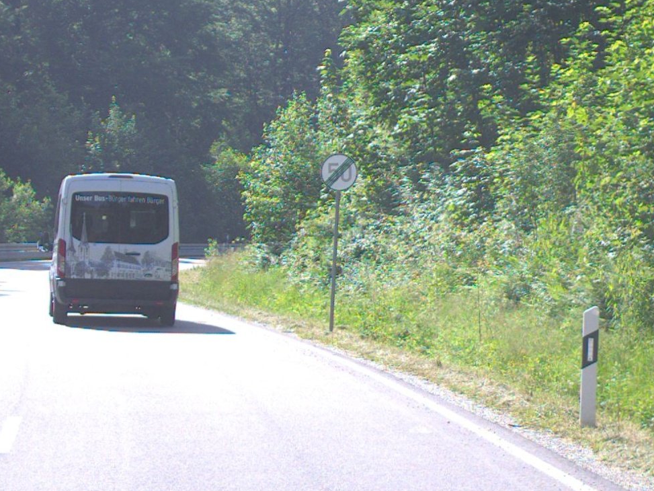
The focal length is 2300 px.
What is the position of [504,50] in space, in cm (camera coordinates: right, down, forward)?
(355, -386, 4606)

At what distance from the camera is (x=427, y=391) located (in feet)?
72.9

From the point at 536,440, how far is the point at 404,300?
900 inches

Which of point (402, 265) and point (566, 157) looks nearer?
point (566, 157)

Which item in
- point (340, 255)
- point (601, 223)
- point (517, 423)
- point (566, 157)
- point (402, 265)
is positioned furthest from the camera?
point (340, 255)

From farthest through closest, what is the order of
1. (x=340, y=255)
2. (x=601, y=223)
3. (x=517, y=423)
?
1. (x=340, y=255)
2. (x=601, y=223)
3. (x=517, y=423)

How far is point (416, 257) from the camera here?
46259mm

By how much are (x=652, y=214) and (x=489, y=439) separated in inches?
529

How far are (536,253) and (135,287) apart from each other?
250 inches

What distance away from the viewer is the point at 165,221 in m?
36.4

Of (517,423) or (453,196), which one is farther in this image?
(453,196)

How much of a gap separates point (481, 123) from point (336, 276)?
15.3 ft

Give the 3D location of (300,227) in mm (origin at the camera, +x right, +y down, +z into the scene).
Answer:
(-788, -512, 66841)

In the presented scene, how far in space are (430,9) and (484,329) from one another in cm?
2086

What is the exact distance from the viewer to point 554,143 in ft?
133

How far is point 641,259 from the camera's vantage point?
25972mm

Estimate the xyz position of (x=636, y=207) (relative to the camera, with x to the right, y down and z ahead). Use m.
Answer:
(3.97, -0.48, 29.50)

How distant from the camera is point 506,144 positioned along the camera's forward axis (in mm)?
42445

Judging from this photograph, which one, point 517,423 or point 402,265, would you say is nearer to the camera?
point 517,423

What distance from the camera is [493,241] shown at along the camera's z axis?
131 ft

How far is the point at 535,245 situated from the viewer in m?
36.5

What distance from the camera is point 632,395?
22.5m

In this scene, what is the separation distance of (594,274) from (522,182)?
14.8 m
